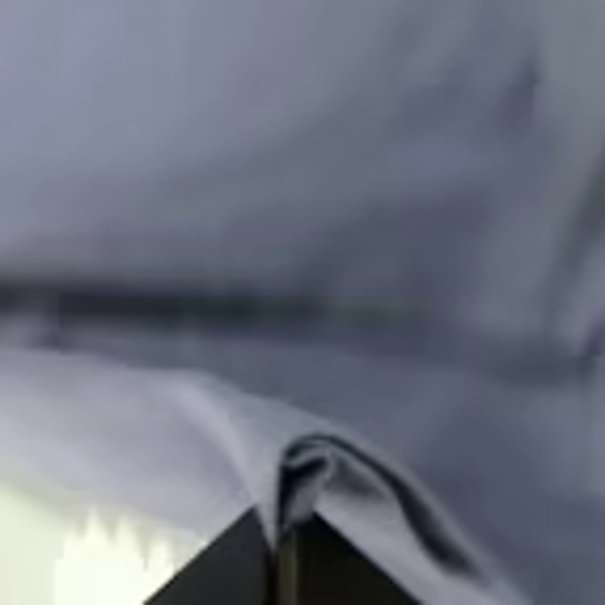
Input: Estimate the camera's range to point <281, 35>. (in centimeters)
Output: Its depth is about 25.7 cm.
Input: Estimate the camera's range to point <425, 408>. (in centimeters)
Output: Its depth is about 26.7 cm.
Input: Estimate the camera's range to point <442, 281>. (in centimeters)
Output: Its depth is about 25.3 cm.
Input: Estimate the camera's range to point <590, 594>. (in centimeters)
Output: Its depth is about 25.1 cm.
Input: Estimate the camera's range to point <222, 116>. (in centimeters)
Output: Its depth is about 27.5 cm.
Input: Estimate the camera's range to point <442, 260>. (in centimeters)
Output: Its depth is about 25.2 cm.
